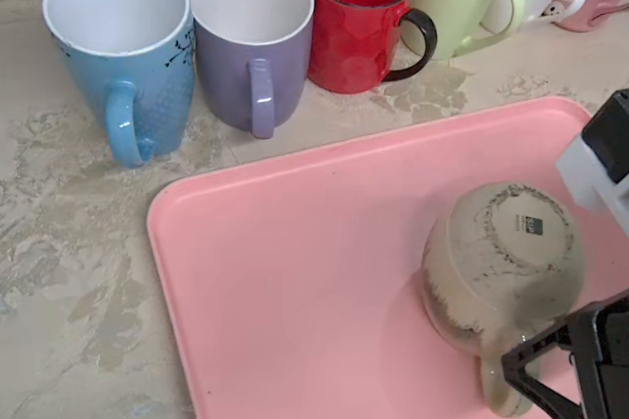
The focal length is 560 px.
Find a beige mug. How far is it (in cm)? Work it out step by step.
Position in the image: (501, 257)
Edge pixels: (465, 352), (537, 189)
Apparent span = sqrt((537 - 465)^2 + (352 - 189)^2) = 178 px
Real span ≈ 10.3 cm
Depth = focal length * real span / apparent span = 560 * 10.3 / 178 = 32.4 cm
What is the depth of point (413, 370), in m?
0.370
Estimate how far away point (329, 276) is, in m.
0.390
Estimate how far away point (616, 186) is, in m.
0.243
